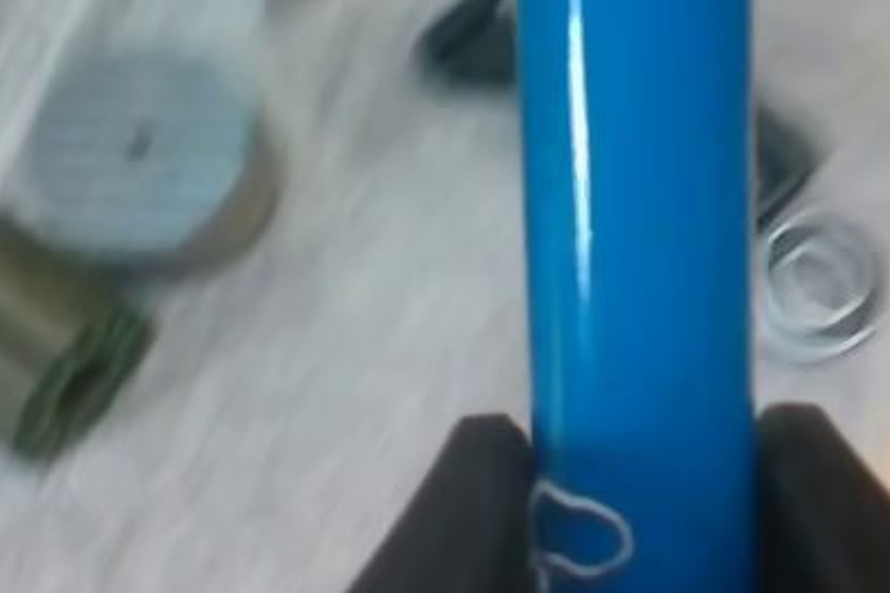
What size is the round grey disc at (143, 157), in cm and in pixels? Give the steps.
Real size ≈ 5.0 cm
Edge pixels: (28, 157), (270, 157)
Apparent size = 270 − 28 = 242 px
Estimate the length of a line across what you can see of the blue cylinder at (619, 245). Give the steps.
Real size ≈ 1.4 cm
Edge pixels: (526, 246), (748, 245)
Apparent size = √((748 − 526)² + (246 − 245)²) = 222 px
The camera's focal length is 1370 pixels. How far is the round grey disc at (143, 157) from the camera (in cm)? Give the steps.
Distance = focal length × real size / apparent size = 1370 × 5.0 / 242 = 28.3 cm
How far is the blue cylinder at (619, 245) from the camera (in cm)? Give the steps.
Distance = focal length × real size / apparent size = 1370 × 1.4 / 222 = 8.6 cm
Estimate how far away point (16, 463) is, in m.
0.30
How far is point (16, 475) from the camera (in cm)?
30.1
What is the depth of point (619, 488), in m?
0.08
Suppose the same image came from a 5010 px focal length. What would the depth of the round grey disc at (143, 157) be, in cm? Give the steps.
Distance = focal length × real size / apparent size = 5010 × 5.0 / 242 = 103.5 cm
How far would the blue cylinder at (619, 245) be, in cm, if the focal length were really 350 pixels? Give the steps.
Distance = focal length × real size / apparent size = 350 × 1.4 / 222 = 2.2 cm
